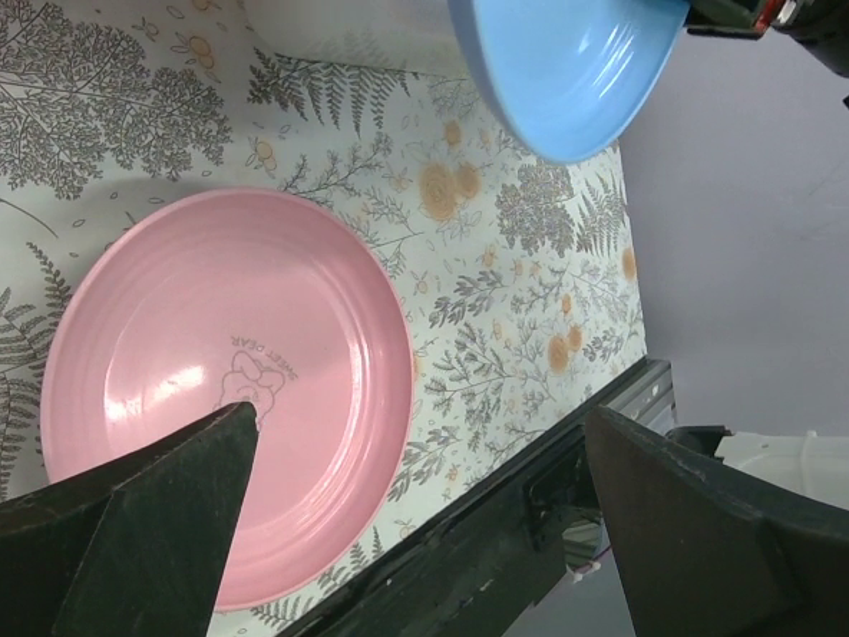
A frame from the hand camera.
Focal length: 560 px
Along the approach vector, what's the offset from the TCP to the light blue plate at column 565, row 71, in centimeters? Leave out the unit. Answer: 15.9
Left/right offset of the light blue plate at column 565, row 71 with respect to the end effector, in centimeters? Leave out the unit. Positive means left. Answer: -6.0
